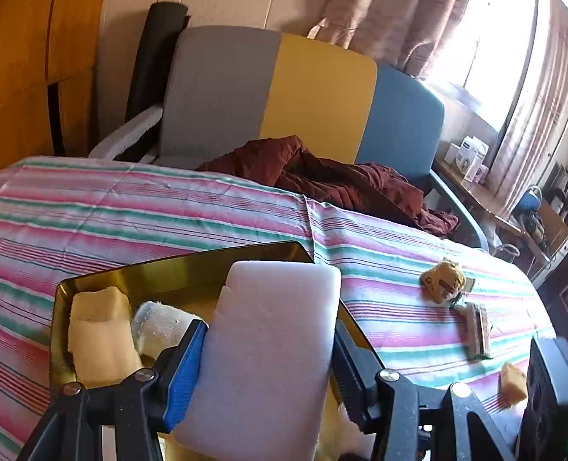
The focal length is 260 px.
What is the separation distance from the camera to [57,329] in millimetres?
149

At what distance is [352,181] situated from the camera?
1.976 feet

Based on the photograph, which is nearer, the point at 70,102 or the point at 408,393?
the point at 408,393

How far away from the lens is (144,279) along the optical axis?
237 millimetres

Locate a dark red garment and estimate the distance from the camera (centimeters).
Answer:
(339,181), 60.9 centimeters

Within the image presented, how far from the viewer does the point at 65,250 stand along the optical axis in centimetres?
26.2

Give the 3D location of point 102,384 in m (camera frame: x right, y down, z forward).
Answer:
(-0.117, 0.098, 0.115)

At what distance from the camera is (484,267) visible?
1.735 ft

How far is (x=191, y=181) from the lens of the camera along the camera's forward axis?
0.445m

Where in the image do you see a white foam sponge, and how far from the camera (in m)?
(268,357), 0.095 m

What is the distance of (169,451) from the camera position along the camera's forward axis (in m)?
0.139

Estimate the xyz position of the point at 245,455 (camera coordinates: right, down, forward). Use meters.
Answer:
(-0.013, 0.083, 0.069)

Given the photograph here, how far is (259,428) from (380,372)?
5.0cm

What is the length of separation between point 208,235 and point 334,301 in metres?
0.274

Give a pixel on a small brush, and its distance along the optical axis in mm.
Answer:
[476,334], 308 mm

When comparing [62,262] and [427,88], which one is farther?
[427,88]

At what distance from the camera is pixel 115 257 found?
0.919 ft

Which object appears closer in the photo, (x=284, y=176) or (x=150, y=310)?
(x=150, y=310)

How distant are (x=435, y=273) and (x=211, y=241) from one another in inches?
14.27

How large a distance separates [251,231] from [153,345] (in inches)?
8.83
